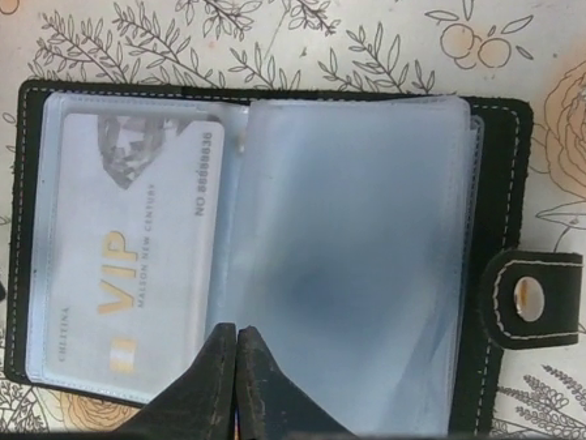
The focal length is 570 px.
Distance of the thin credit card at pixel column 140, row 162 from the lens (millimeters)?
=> approx. 175 mm
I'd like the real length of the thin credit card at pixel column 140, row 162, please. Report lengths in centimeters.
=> approx. 8.9 cm
